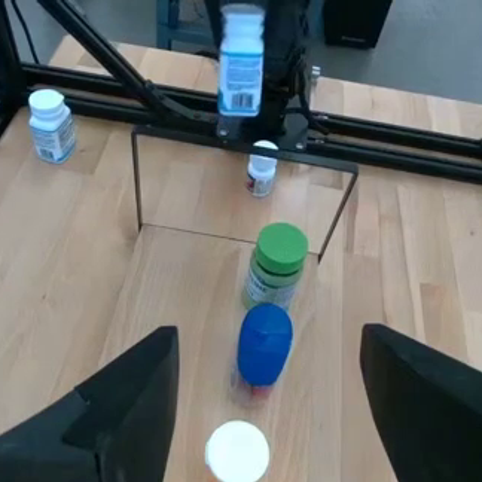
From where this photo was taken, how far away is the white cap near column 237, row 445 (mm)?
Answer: Its depth is about 348 millimeters.
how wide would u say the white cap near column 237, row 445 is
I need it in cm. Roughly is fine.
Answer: 4 centimeters or so.
